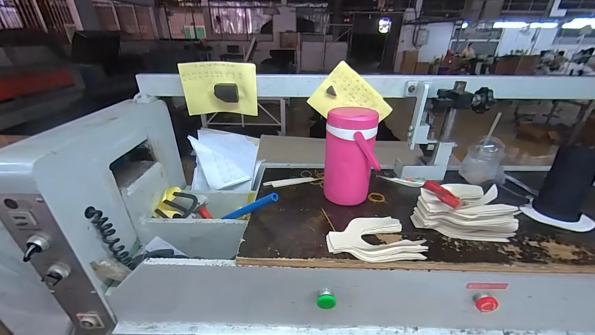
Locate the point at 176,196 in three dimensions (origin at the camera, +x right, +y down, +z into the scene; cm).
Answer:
(-36.6, 8.7, 75.7)

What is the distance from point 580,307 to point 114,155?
3.553ft

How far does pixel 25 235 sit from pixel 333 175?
24.77 inches

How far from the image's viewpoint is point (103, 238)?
0.549 m

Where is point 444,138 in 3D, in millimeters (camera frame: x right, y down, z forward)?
(436, -85, 746)

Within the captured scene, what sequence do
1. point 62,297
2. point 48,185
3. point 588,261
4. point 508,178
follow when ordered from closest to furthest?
point 48,185, point 588,261, point 62,297, point 508,178

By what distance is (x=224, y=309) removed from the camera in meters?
0.698

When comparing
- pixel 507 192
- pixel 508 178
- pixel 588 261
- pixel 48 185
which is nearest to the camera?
pixel 48 185

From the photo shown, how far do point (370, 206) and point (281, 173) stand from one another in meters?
0.305

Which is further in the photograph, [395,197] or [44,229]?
[395,197]

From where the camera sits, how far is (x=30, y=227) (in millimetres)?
457

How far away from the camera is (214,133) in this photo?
854 millimetres

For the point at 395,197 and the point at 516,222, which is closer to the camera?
the point at 516,222

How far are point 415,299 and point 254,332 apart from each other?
1.261ft

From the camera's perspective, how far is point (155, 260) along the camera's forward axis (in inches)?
19.95

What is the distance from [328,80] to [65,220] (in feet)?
2.225

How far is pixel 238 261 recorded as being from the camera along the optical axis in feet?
1.616

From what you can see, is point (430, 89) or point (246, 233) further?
point (430, 89)

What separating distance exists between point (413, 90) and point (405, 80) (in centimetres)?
4.1

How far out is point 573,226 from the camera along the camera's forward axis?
580 mm

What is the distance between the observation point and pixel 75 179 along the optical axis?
19.02 inches

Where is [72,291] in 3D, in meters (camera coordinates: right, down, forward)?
(-0.492, 0.271, 0.549)

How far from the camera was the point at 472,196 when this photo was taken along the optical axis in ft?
1.941
